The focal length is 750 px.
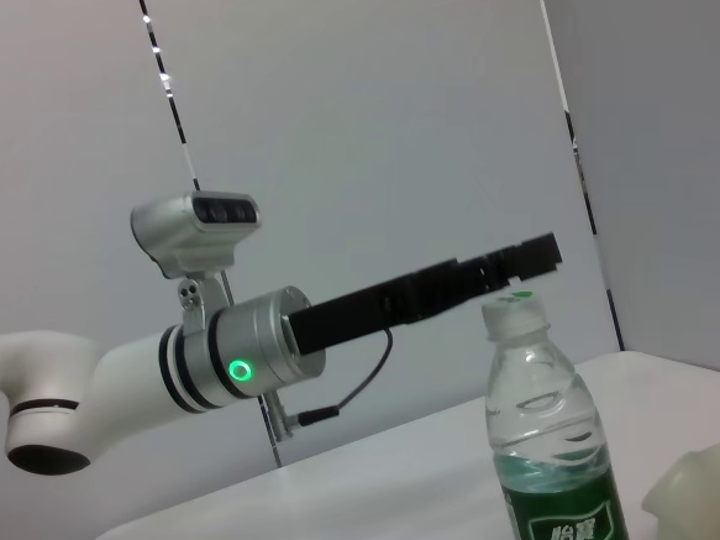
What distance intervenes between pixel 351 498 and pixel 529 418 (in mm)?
295

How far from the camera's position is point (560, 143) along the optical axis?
0.826 meters

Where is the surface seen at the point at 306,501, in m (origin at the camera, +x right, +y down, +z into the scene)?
(-0.047, 0.204, 0.660)

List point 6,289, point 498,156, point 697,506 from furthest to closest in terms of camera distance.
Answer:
point 498,156
point 6,289
point 697,506

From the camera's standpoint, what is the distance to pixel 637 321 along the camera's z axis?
2.670 ft

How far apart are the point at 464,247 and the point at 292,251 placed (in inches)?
7.41

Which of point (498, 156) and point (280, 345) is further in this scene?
point (498, 156)

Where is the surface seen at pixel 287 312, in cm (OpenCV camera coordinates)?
(-4.2, 2.4, 43.2)

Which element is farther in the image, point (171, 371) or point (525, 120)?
point (525, 120)

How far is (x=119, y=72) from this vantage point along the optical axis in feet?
2.396

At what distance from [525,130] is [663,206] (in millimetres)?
172

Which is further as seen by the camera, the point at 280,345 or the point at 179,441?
the point at 179,441

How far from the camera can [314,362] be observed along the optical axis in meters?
0.441

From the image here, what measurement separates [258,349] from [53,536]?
44.7 centimetres

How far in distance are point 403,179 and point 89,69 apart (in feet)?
1.077

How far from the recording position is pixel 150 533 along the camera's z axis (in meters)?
0.685

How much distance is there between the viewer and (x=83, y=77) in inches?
28.49

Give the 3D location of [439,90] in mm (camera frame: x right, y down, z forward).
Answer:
(84, -190, 795)

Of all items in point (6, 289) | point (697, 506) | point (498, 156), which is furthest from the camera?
point (498, 156)

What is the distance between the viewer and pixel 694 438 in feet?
1.917

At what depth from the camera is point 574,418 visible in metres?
0.388

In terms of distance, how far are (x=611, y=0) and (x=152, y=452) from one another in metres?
0.622

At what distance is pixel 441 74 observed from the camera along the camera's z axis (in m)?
0.795
